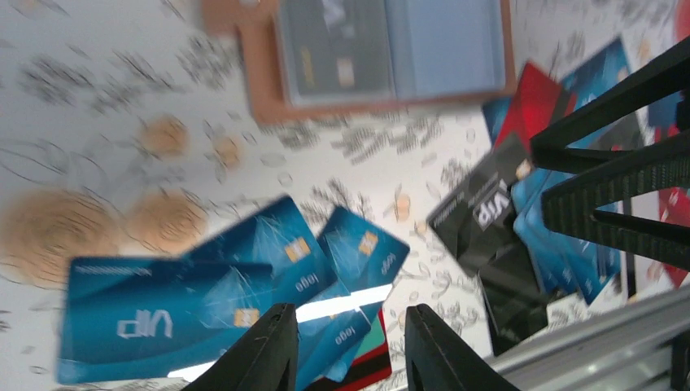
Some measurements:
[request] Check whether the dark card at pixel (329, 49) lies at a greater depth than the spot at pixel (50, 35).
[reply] yes
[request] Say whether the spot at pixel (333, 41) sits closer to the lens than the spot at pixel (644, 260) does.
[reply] yes
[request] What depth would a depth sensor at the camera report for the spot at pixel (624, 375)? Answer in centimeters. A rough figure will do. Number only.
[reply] 30
